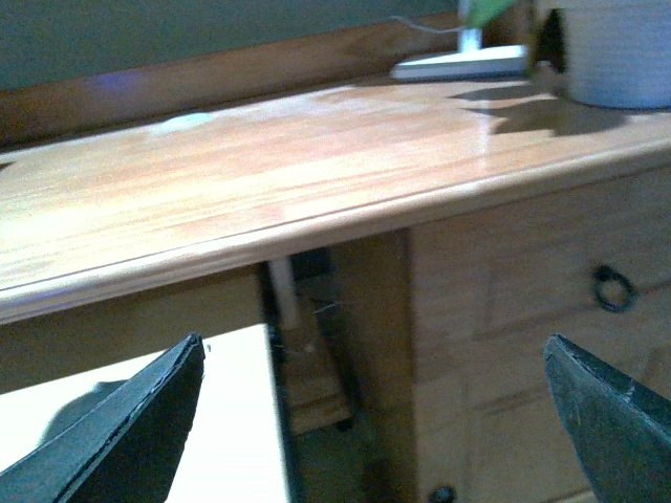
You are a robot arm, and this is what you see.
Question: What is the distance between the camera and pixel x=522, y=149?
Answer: 36.7 cm.

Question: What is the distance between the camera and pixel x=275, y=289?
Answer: 35.7 cm.

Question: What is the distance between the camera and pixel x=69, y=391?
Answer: 29.4 cm.

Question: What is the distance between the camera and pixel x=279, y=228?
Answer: 30.3 cm.

